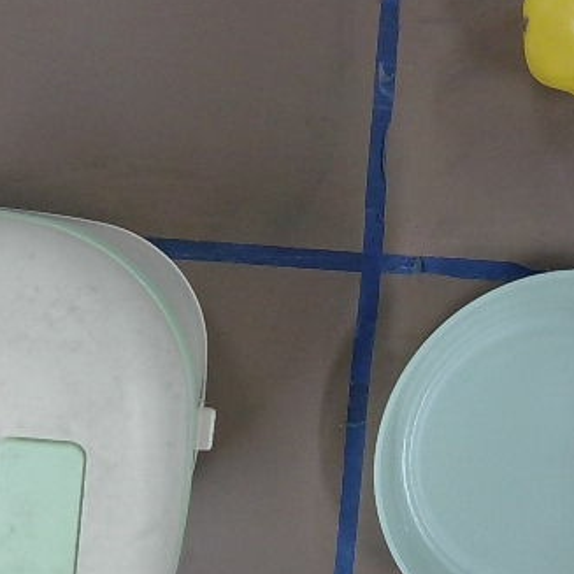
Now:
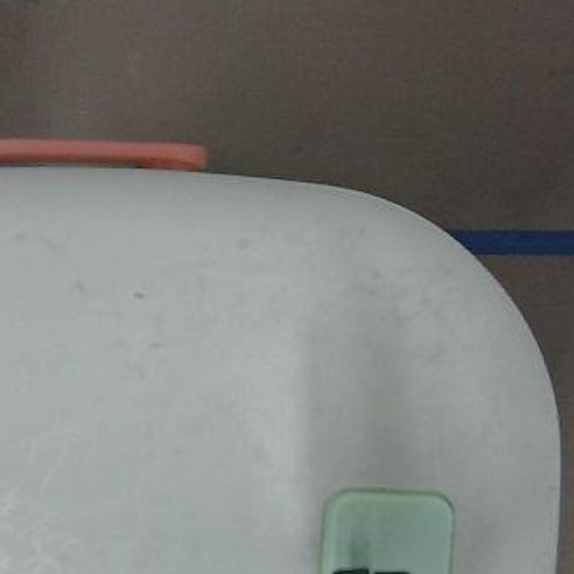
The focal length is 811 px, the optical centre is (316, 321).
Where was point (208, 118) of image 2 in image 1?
[19, 133]
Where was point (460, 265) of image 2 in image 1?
[104, 285]
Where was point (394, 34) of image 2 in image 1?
[179, 76]
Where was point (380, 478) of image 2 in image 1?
[32, 430]
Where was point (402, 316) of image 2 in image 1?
[53, 319]
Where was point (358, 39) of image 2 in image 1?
[150, 78]
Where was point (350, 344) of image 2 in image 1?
[14, 336]
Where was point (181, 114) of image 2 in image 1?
out of view
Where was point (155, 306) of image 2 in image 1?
out of view
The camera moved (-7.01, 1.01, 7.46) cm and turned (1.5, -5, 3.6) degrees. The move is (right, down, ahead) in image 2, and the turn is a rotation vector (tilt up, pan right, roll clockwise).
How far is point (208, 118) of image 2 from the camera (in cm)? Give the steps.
In image 1: (19, 133)
Lens distortion: small
Corrected for the turn = (19, 133) rotated by (-1.5, 5, -3.6) degrees = (88, 176)
Parallax in x = 88 − 208 = -120 px
Pixels from centre = 88 − 316 = -228 px
Depth = (focal length × move right − pixels from centre × move ahead) ÷ parallax = (811 × (-7.01) − (-228) × 7.46) ÷ (-120) = (-5685.11 − (-1700.88)) ÷ (-120) = -3984.23 ÷ (-120) = 33.2 cm
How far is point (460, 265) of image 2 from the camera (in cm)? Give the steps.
In image 1: (104, 285)
Lens distortion: small
Corrected for the turn = (104, 285) rotated by (-1.5, 5, -3.6) degrees = (177, 318)
Parallax in x = 177 − 460 = -283 px
Pixels from centre = 177 − 316 = -139 px
Depth = (focal length × move right − pixels from centre × move ahead) ÷ parallax = (811 × (-7.01) − (-139) × 7.46) ÷ (-283) = (-5685.11 − (-1036.94)) ÷ (-283) = -4648.17 ÷ (-283) = 16.4 cm
